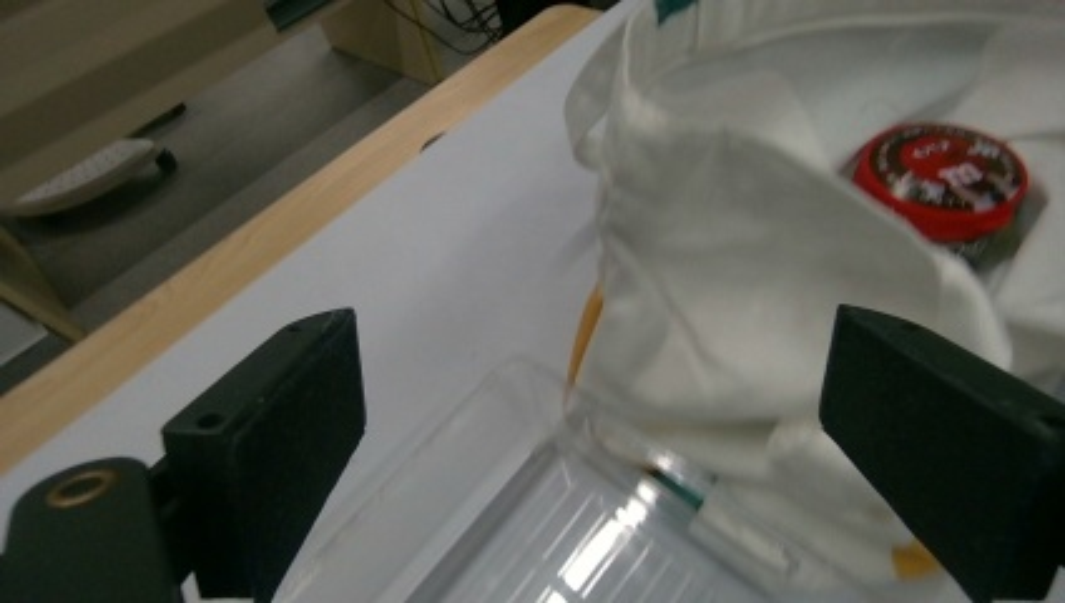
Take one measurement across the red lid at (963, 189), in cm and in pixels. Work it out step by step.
Physical size ≈ 6.6 cm
Edges: (886, 131), (1011, 224)
Size in pixels = √((1011 - 886)² + (224 - 131)²) = 156 px
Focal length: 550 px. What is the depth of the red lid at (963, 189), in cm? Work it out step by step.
Distance from the camera = focal length · physical size / size in pixels = 550 · 6.6 / 156 = 23.3 cm
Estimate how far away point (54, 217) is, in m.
1.59
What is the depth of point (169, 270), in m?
1.36
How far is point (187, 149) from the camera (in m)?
1.69
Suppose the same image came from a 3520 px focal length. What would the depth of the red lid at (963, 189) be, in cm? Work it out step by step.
Distance from the camera = focal length · physical size / size in pixels = 3520 · 6.6 / 156 = 148.9 cm
